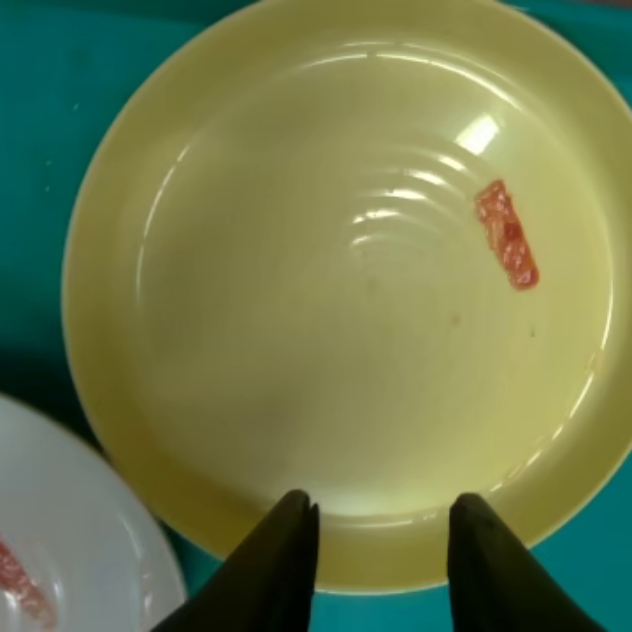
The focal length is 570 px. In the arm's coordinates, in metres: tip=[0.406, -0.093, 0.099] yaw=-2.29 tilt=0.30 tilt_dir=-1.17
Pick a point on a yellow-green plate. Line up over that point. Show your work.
Yellow-green plate: at (346, 316)
Spot straight below the gripper: (342, 359)
Offset right in the picture ≈ 0.001 m
Offset up in the picture ≈ 0.014 m
Picture right, in the arm's axes = (cos(yaw), sin(yaw)) = (cos(-2.29), sin(-2.29)) = (-0.659, -0.752)
Picture up, in the arm's axes = (-sin(yaw), cos(yaw)) = (0.752, -0.659)
Move = offset right × picture right + offset up × picture up = 0.001 × (-0.659, -0.752) + 0.014 × (0.752, -0.659) = (0.010, -0.010) m
Goal = tip + move = (0.406, -0.093) + (0.010, -0.010) = (0.416, -0.103) m
Distance to move = √(0.010² + (-0.010)²) = 0.014 m
Already lined up (within 0.02 m)? 0.014 < 0.02, so yes
